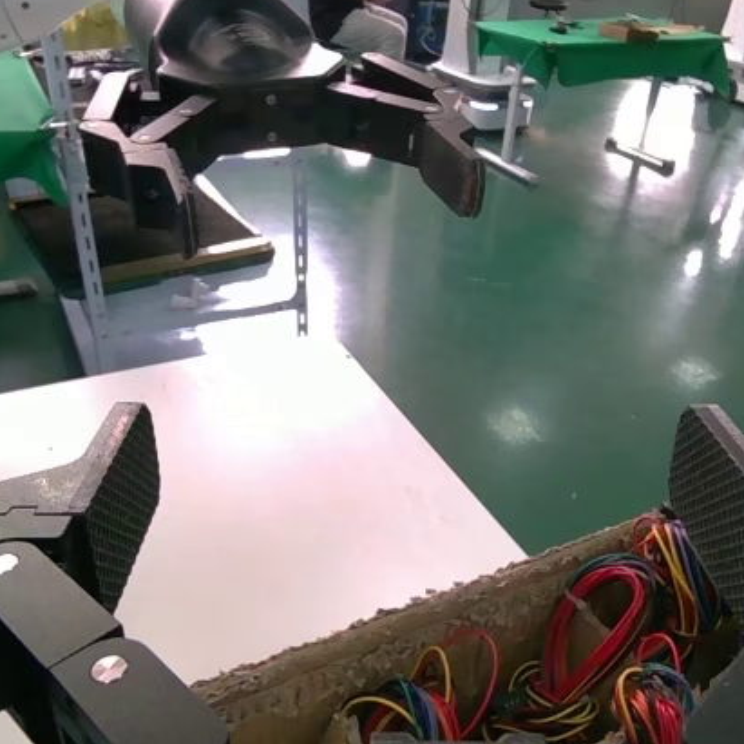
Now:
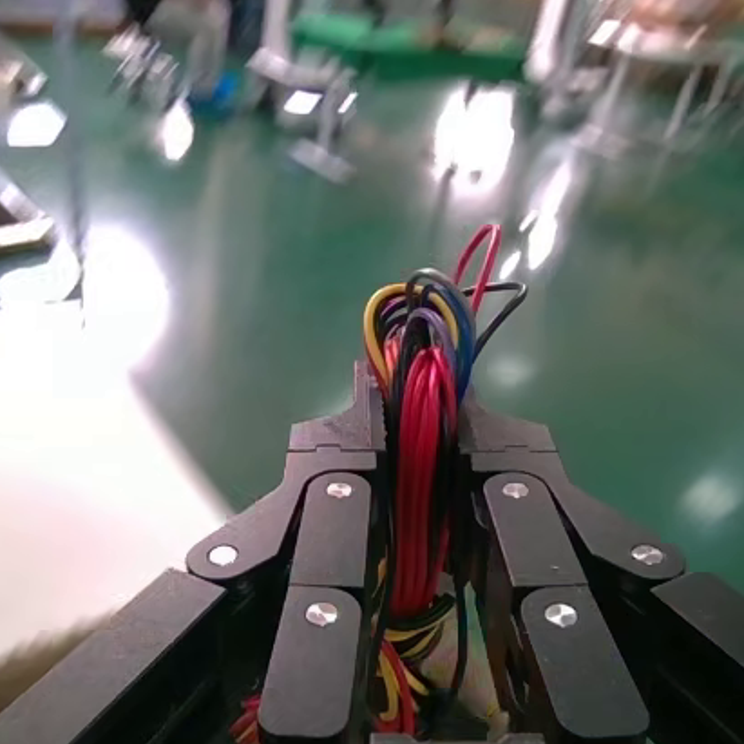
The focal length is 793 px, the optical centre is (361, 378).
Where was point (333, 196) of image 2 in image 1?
[515, 197]
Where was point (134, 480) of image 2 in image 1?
[399, 469]
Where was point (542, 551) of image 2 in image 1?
on the gripper
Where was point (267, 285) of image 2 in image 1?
[458, 286]
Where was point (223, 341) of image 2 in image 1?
[420, 341]
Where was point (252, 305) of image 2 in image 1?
[445, 305]
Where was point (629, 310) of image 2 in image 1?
out of view
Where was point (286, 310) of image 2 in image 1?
[479, 310]
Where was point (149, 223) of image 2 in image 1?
[342, 229]
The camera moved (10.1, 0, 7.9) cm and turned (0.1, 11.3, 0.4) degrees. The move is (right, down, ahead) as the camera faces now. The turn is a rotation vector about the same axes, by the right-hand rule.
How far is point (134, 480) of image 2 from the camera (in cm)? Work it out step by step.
In image 1: (399, 469)
Lens distortion: small
Without the rotation = (399, 469) rotated by (-0.1, -11.3, -0.4) degrees = (242, 472)
Disparity in x = 242 - 134 = 108 px
Pixels from centre = 242 - 361 = -119 px
Depth = (focal length × move right - pixels from centre × move ahead) / disparity = (793 × 10.1 - (-119) × 7.9) / 108 = (8009.3 - (-940.1)) / 108 = 8949.4 / 108 = 82.9 cm
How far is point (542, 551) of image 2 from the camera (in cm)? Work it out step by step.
In image 1: it moves with the camera, so can't triangulate
Depth by eye ≈ 10.0 cm
